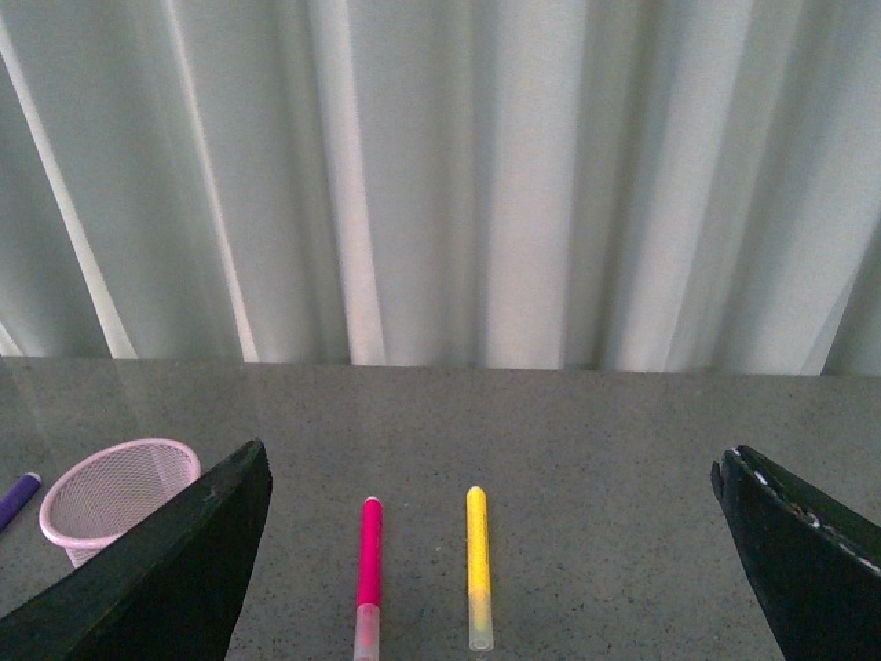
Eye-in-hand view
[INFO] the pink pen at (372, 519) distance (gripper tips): 37 centimeters
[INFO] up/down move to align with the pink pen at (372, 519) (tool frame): down 28 centimeters
